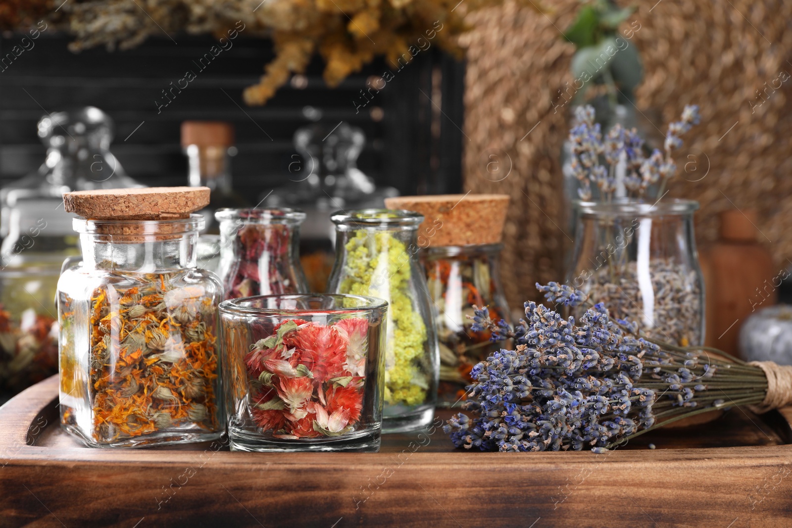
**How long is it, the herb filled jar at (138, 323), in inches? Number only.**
4

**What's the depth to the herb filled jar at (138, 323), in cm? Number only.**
47

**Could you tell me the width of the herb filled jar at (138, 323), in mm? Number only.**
65

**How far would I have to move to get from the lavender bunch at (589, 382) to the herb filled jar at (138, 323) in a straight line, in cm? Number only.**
19

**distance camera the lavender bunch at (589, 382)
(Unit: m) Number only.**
0.47

